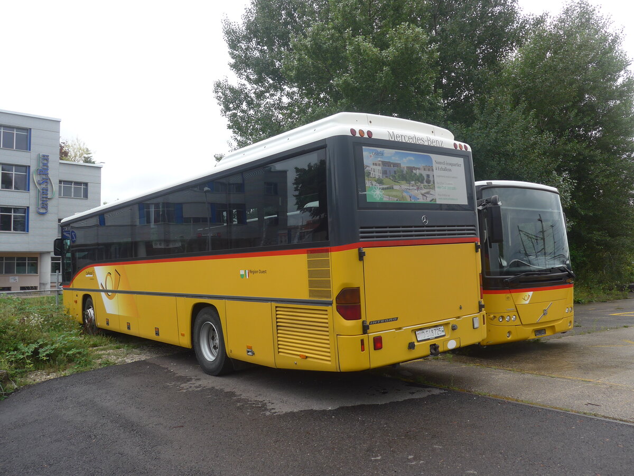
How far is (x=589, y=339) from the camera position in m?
9.89

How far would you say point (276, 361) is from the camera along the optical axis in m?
6.21

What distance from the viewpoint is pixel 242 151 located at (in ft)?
23.7

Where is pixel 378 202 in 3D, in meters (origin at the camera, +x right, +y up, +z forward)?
(0.69, 0.41, 5.68)

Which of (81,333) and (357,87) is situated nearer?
(81,333)

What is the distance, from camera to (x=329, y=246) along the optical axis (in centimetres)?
542

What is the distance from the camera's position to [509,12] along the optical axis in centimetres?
2050

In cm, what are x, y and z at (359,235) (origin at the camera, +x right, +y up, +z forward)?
(46, 3, 543)

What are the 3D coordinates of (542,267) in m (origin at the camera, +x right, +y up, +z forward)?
(3.74, -0.49, 8.27)

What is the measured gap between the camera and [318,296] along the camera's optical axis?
558cm

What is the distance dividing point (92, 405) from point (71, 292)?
25.6 ft

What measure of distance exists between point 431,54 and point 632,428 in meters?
14.3

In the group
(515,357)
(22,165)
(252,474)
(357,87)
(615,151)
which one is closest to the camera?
(252,474)

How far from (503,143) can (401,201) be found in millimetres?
11318

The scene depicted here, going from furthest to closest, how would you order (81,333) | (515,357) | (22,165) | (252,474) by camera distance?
(22,165), (81,333), (515,357), (252,474)

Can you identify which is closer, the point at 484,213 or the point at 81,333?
the point at 484,213

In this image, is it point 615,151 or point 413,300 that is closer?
point 413,300

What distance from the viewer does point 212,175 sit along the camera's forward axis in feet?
24.6

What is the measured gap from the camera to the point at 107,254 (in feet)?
35.8

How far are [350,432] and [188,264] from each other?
165 inches

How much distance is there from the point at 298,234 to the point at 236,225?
1.37 metres

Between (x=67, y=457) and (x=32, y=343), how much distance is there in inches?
211

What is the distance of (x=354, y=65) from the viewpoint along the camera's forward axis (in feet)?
52.0
